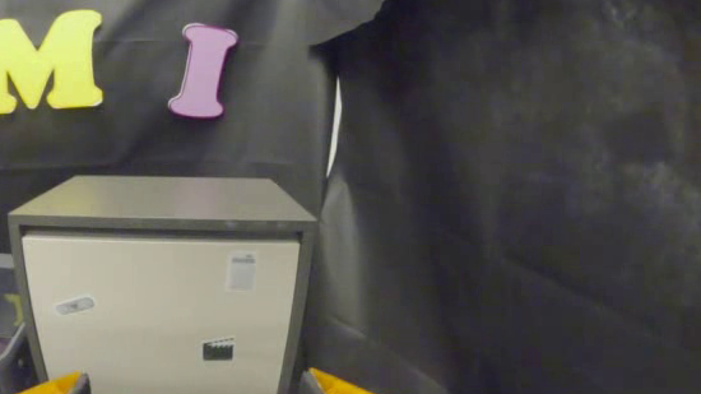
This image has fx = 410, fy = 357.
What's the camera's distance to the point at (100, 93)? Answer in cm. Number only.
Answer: 87.7
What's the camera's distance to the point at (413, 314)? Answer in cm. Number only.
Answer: 83.9
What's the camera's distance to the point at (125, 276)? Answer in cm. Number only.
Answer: 43.3
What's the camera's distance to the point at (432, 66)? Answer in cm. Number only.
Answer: 72.4
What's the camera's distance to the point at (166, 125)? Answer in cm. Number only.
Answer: 98.5
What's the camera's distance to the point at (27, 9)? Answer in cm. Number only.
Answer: 72.1
